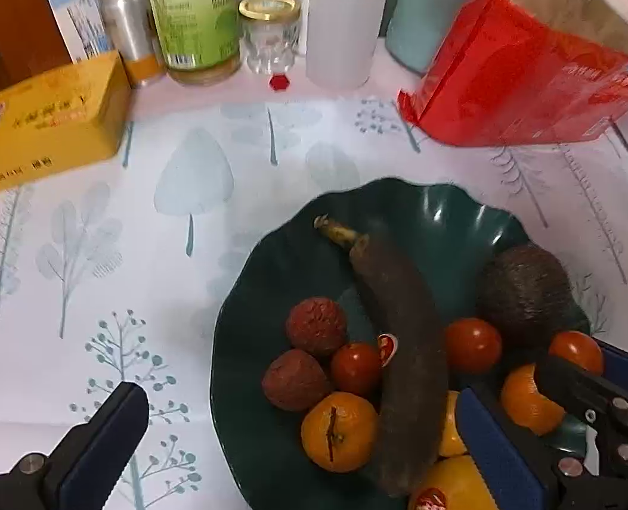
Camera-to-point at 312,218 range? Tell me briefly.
Roughly 21.6 cm.

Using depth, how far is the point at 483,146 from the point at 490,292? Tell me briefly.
The distance is about 17.1 cm.

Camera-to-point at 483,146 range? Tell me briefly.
The camera is 29.6 cm from the point at 483,146.

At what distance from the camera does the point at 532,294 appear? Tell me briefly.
Roughly 17.3 cm from the viewpoint.

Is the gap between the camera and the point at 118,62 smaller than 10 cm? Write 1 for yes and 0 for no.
0

